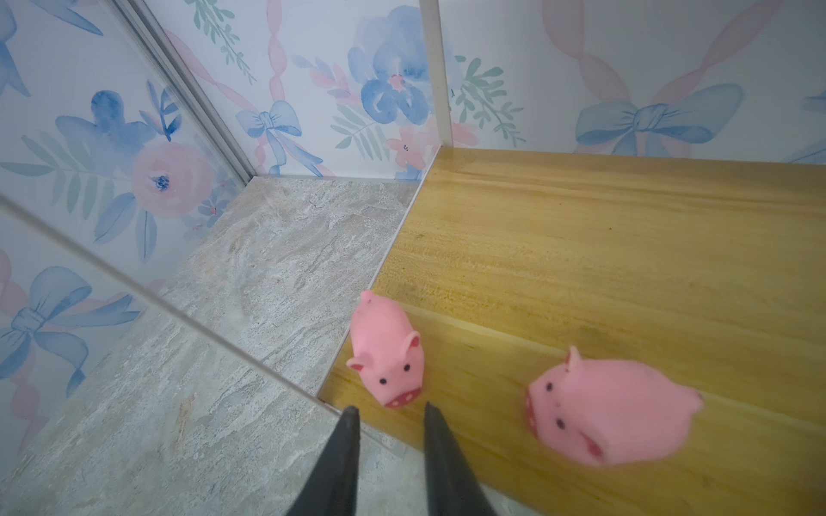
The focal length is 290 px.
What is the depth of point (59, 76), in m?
0.39
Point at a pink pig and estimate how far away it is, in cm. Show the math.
Position in the image: (609, 413)
Edge pixels: (581, 463), (633, 361)
Size in the image = √((633 - 581)² + (463 - 361)²) = 114 px
Physical size ≈ 3.7 cm
Distance from the camera = focal length × physical size / size in the image = 290 × 3.7 / 114 = 9.4 cm
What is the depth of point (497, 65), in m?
0.35
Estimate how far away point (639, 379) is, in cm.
9.6
